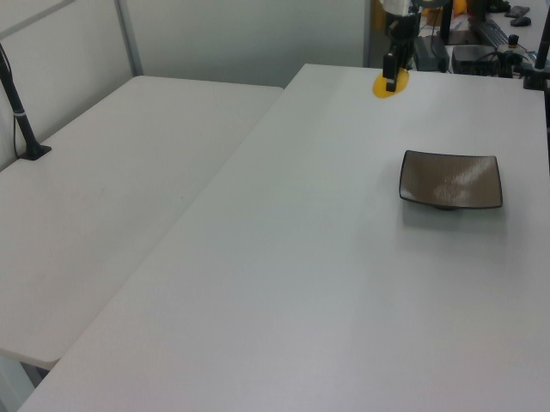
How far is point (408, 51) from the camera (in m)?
1.18
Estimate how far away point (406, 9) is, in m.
1.07
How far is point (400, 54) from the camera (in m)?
1.14
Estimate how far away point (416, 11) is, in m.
1.06
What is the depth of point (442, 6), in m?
0.95
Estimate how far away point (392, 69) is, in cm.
114.1
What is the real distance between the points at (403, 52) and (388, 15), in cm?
8.5
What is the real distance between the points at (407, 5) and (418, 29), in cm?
7.3
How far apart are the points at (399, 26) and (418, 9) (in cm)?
5.0
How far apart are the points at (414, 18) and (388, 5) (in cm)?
6.5
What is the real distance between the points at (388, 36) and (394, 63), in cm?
6.3
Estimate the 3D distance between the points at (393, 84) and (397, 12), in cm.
16.4
